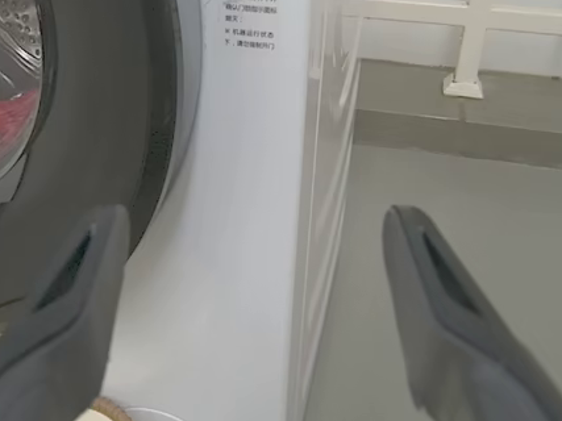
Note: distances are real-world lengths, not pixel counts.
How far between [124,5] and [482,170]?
100.5cm

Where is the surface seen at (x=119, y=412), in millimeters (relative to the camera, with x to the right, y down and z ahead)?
(-135, 168, 537)

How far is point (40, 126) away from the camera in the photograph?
1.280ft

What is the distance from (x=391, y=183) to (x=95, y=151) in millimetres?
838

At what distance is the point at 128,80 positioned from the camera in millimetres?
340

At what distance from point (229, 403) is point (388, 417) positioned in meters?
0.270

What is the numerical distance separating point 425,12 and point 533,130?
0.314m

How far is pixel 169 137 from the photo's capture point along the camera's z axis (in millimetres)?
355

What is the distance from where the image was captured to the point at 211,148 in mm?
406

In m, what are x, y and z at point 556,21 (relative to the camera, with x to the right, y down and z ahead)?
(0.526, -0.363, 1.252)

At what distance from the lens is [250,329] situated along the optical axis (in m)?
0.484

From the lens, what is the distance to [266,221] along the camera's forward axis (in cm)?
42.7

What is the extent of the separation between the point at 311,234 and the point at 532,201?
758 mm

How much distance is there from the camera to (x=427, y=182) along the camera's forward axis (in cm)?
117.3

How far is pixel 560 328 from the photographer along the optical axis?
34.48 inches

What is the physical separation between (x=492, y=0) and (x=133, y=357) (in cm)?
103.1

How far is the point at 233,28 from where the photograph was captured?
14.21 inches

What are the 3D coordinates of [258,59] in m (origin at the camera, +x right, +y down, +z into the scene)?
(-0.013, -0.087, 0.368)
